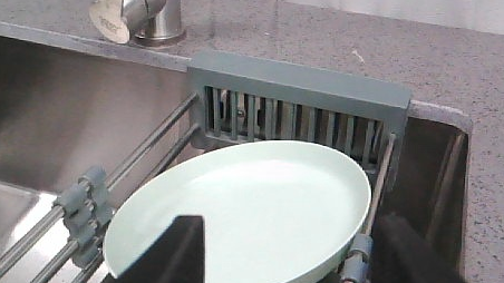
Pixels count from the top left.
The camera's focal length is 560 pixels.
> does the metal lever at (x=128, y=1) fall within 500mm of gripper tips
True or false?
True
